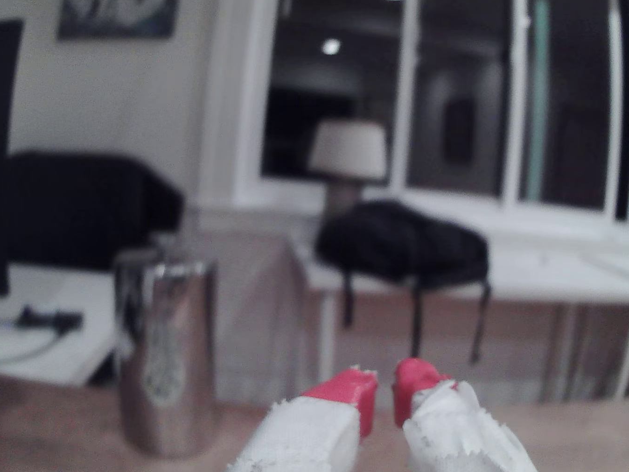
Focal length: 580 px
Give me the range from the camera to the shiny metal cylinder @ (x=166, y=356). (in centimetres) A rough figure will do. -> The camera is 43cm from the shiny metal cylinder @ (x=166, y=356).
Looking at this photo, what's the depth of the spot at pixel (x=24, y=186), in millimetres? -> It's roughly 913mm from the lens.
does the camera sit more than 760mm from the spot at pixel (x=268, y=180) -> Yes.
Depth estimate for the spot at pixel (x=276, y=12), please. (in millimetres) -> It's about 1544mm away.
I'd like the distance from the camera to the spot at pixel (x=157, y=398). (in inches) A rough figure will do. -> Close to 17in.
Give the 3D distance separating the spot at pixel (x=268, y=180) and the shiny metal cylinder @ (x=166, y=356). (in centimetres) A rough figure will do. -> It's about 124cm.
